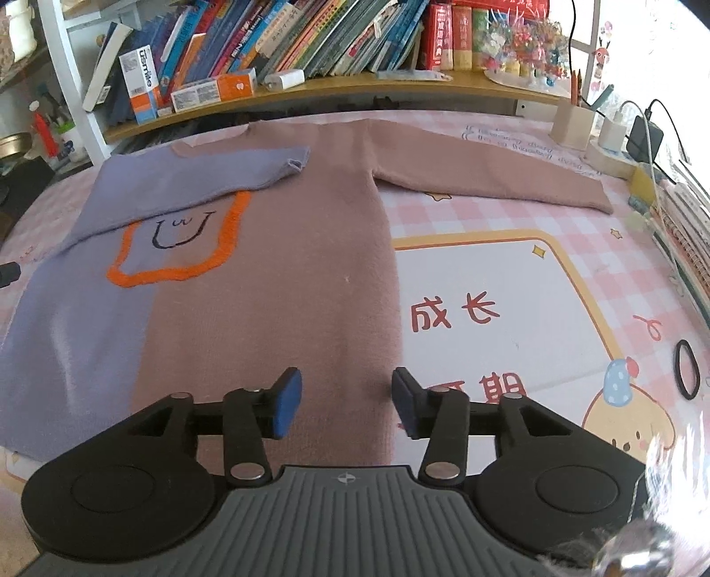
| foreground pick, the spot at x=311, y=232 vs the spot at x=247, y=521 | spot at x=247, y=521 |
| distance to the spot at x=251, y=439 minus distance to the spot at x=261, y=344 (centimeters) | -13.1 |
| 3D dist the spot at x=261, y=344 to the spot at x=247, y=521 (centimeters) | 15.9 |
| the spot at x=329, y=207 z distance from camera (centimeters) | 28.0 |
